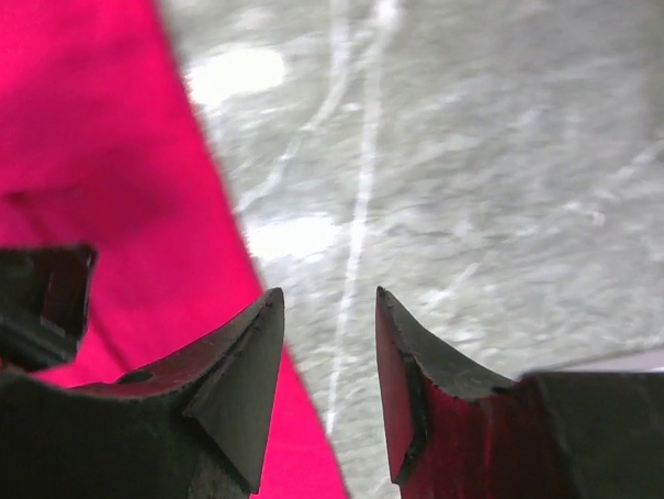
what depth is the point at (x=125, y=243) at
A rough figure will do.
0.30 metres.
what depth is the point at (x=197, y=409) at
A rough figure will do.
0.07 metres.
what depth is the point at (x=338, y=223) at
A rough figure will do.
0.29 metres.
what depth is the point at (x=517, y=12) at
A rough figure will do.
0.23 metres.
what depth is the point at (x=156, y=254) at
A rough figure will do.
0.31 metres.
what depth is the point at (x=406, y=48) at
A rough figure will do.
0.24 metres.
